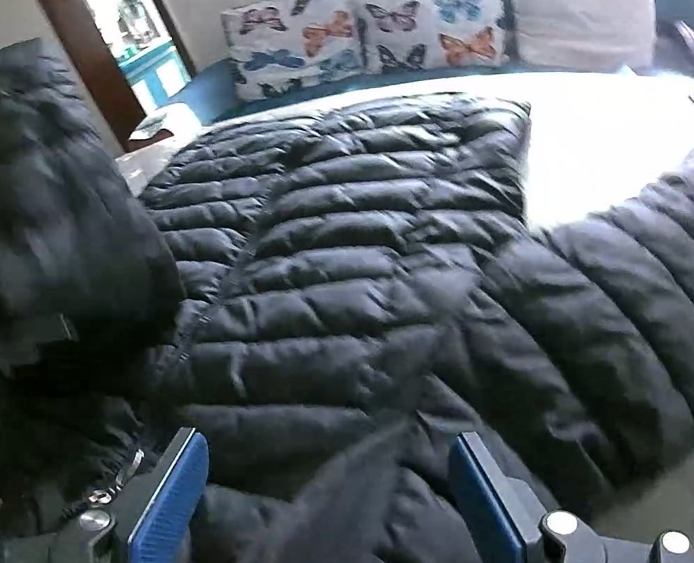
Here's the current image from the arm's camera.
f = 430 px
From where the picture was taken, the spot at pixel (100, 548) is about 2 in away.
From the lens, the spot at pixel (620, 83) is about 17 in away.
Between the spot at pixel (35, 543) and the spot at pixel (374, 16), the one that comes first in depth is the spot at pixel (35, 543).
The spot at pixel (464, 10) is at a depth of 48 in.
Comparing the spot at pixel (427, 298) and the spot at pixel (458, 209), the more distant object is the spot at pixel (458, 209).
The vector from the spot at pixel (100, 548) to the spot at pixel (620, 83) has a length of 24 in.
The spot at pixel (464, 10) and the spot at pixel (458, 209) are 53 in apart.
